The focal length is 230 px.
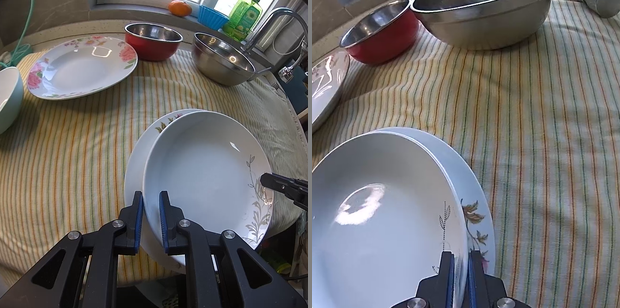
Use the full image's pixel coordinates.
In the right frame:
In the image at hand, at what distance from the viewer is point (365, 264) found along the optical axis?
0.497ft

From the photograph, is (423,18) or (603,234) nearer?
(603,234)

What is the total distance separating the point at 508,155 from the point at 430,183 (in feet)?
0.205

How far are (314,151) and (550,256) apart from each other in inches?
11.43

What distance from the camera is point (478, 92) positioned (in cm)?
20.6

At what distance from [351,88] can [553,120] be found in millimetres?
260

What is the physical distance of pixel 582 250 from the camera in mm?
127

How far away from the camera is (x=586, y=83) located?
0.593ft

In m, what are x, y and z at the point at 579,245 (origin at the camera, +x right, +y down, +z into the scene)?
(0.074, 0.055, 0.129)

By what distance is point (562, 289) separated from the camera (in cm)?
12.0

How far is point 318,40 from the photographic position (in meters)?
0.476

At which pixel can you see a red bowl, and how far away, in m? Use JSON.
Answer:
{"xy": [381, 33], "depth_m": 0.235}

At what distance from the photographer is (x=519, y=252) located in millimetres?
140

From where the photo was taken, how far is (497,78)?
0.210m

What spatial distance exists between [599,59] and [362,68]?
0.990 feet

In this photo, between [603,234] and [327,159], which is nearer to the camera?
[603,234]

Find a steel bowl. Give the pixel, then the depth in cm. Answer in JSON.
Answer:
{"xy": [483, 6], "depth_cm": 15.8}

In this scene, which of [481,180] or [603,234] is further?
[481,180]

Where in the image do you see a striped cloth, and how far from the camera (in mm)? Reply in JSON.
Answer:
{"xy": [608, 143], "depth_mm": 154}

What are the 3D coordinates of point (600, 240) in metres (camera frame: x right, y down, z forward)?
(0.088, 0.052, 0.125)
